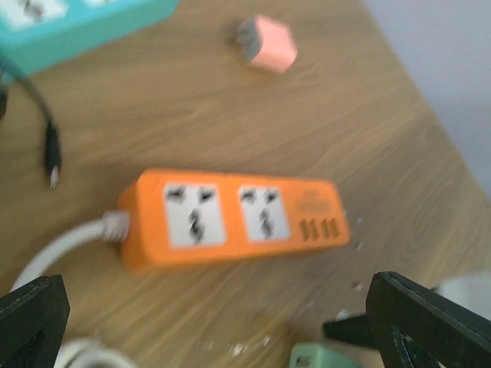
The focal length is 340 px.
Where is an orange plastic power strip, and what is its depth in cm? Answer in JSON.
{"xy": [190, 216], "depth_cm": 17.8}
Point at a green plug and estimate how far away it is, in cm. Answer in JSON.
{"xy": [312, 360], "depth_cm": 19.5}
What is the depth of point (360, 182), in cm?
33.8
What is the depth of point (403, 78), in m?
0.515
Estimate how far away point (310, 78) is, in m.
0.361
